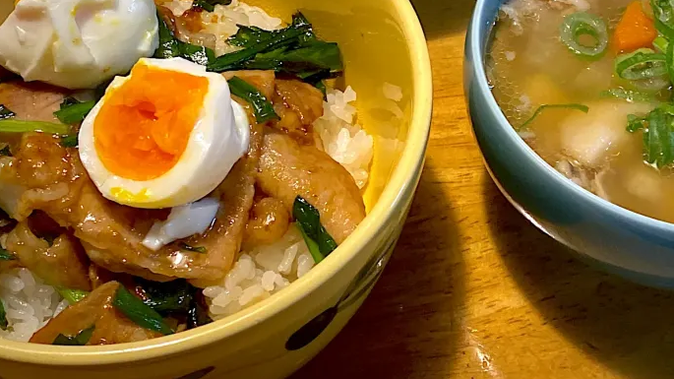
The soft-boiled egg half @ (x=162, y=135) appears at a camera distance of 38 cm.
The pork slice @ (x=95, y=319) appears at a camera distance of 37 cm.
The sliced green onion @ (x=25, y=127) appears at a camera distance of 40 cm.
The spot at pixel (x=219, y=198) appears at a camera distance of 39 cm.
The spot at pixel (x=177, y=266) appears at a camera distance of 38 cm.
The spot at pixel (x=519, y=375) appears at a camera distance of 41 cm.
